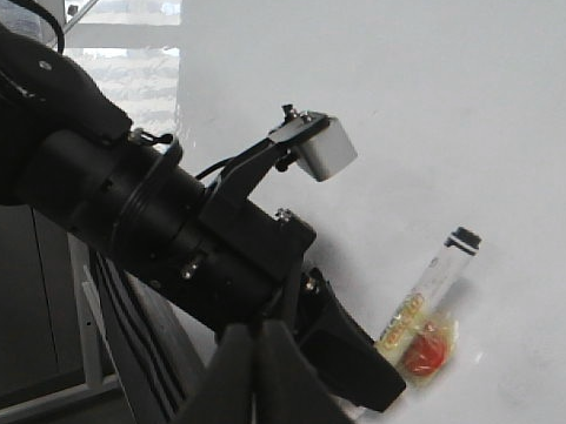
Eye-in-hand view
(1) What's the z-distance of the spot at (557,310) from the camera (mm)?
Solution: 289
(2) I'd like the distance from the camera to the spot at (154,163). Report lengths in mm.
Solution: 258
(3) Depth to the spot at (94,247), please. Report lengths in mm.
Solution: 264
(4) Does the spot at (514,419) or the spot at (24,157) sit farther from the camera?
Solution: spot at (514,419)
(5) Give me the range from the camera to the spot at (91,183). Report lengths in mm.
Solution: 247
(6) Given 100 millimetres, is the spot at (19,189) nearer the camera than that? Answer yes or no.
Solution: no
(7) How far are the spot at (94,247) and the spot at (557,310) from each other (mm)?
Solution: 224
